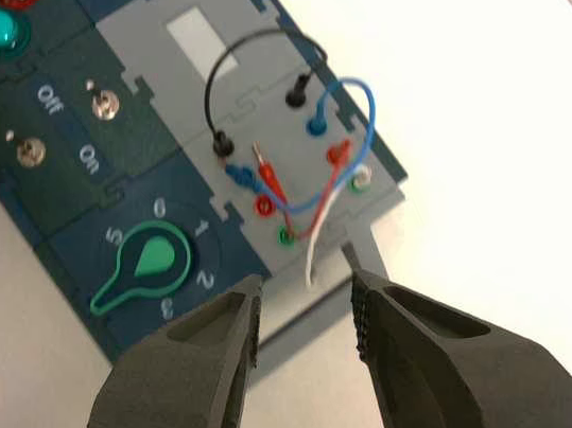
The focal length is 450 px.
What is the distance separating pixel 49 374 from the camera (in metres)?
0.341

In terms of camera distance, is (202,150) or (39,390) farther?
(39,390)

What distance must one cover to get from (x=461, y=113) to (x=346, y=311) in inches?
8.41

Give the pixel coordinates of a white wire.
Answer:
[314, 235]

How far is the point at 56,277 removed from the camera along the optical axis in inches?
10.50

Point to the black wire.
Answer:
(262,34)

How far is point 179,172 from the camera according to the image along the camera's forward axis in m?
0.280

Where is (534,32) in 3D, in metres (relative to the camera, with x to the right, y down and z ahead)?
(0.220, -0.162, 0.399)

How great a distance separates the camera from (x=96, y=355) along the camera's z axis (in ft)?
1.132

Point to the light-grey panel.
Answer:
(271,102)

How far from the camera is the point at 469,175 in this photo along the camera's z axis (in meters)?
0.383

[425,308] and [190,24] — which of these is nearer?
[425,308]

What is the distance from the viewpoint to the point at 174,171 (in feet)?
0.917

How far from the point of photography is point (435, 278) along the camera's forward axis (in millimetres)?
373

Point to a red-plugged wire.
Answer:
[270, 175]

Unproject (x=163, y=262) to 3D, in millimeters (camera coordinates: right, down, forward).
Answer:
(-69, 27, 253)

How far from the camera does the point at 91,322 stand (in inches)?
10.48

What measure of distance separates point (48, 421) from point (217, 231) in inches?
8.28

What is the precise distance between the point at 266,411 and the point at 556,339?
246 mm

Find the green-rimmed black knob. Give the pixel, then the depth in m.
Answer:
(154, 257), 0.253 m

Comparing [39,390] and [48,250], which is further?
[39,390]

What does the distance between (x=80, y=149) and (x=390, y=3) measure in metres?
0.285
